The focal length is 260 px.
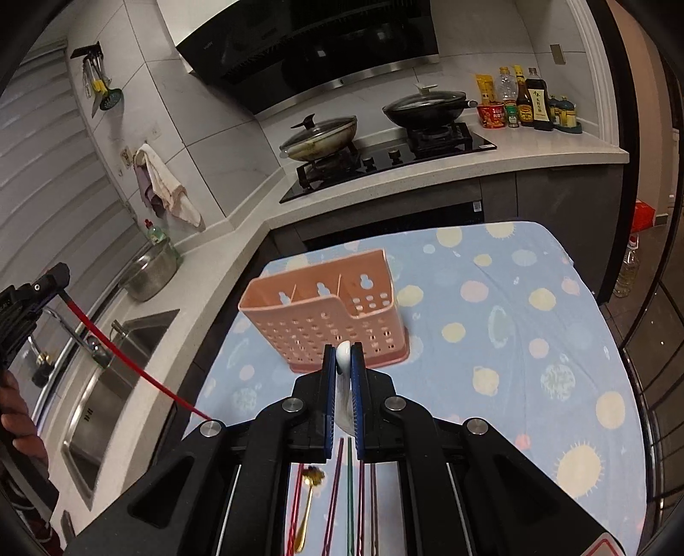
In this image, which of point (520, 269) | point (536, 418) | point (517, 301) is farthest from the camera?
point (520, 269)

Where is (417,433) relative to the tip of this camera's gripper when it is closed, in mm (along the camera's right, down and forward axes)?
(18, 2, -69)

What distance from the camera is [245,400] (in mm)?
377

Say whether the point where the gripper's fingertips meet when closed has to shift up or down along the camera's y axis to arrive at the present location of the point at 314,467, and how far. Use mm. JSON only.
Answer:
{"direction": "down", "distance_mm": 176}

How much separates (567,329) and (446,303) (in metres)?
0.20

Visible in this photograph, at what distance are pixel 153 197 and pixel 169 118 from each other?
11.55 inches

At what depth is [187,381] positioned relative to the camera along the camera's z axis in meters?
0.45

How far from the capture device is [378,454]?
61 mm

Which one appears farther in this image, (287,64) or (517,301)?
(287,64)

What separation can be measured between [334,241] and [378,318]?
0.60 m

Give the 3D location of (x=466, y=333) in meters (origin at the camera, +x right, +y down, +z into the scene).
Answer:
(0.170, 0.063, 0.335)

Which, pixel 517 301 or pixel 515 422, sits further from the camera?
pixel 517 301

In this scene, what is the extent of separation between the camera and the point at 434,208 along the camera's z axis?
730 mm

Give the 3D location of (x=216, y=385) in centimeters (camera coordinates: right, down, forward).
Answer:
(-23.0, 17.8, 41.8)

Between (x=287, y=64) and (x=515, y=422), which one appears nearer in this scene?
(x=515, y=422)

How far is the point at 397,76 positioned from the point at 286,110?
549 mm

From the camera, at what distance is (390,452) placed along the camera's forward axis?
6.1cm

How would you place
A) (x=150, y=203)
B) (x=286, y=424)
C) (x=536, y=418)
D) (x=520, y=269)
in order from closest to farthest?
1. (x=286, y=424)
2. (x=536, y=418)
3. (x=520, y=269)
4. (x=150, y=203)

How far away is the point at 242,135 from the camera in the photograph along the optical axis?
970 mm

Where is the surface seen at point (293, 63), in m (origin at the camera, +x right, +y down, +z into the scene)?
(-0.206, -0.909, 0.776)

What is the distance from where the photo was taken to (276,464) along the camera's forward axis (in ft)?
0.17

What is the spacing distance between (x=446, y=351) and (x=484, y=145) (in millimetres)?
699

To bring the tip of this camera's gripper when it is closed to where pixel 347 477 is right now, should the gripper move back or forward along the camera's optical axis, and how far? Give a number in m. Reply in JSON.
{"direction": "forward", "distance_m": 0.117}

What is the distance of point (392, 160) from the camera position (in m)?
0.81

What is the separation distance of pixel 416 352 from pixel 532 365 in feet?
0.53

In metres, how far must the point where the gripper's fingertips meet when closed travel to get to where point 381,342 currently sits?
0.20

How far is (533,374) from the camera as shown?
25.0cm
